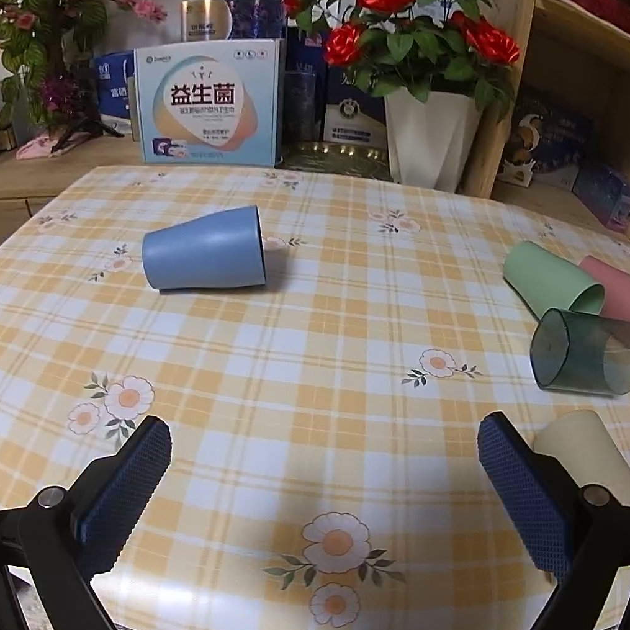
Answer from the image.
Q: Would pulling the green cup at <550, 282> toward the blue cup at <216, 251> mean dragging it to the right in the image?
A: No
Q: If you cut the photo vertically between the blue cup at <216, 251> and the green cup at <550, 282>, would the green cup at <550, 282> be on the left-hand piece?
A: No
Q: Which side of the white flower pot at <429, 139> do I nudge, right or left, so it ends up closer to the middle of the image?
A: Right
